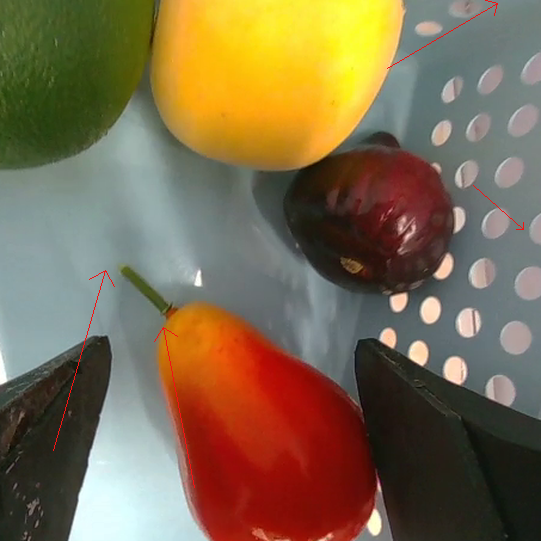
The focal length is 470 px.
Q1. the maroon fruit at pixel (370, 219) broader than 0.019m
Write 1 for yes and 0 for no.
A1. 1

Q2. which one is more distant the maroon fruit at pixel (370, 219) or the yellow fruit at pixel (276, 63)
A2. maroon fruit

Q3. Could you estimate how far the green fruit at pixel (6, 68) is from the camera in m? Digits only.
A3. 0.091

